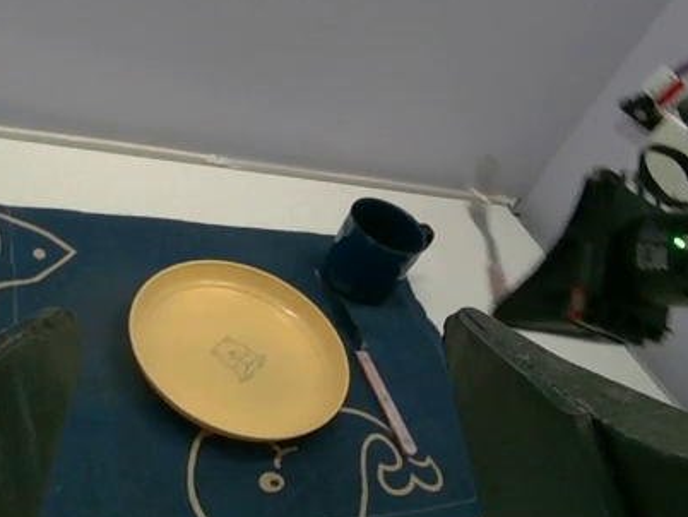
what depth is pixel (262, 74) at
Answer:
0.793 m
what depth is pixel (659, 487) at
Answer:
0.070 m
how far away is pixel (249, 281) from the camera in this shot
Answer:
0.650 m
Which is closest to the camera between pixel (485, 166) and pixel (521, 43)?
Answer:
Pixel (521, 43)
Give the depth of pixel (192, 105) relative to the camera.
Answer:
0.785 m
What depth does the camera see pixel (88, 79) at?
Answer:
0.711 m
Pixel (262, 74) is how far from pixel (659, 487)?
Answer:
0.773 m
